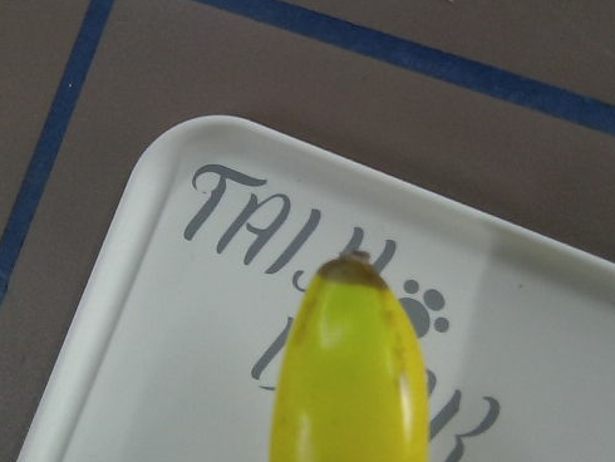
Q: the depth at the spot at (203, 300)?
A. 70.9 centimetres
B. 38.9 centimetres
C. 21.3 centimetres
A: C. 21.3 centimetres
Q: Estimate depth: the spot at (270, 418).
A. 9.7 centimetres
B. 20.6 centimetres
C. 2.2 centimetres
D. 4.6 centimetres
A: B. 20.6 centimetres
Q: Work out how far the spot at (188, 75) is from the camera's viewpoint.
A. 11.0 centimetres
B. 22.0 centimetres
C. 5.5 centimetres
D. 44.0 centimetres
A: B. 22.0 centimetres
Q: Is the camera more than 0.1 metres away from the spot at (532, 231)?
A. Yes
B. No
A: A. Yes
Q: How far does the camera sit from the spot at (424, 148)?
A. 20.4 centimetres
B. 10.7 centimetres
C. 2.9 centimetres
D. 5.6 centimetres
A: A. 20.4 centimetres
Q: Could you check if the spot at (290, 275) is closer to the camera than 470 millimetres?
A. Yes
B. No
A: A. Yes
